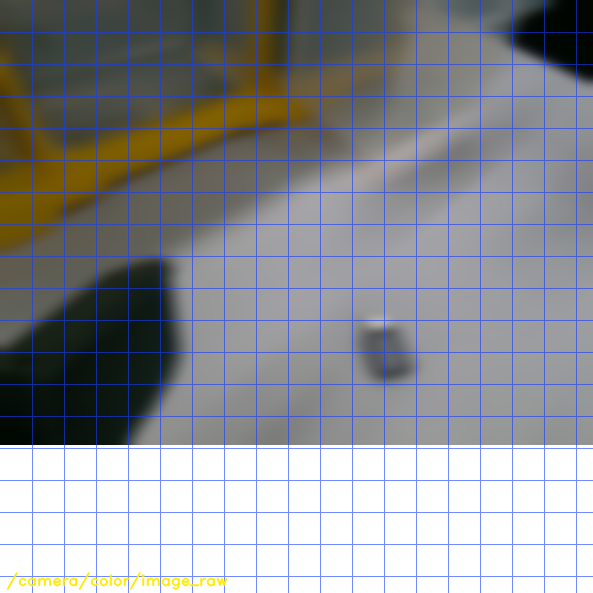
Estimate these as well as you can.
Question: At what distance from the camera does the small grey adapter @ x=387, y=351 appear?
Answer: Roughly 17.7 cm.

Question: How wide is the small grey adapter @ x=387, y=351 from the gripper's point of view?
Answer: 1.4 cm, roughly.

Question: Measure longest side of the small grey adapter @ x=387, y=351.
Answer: Maybe 2.6 cm.

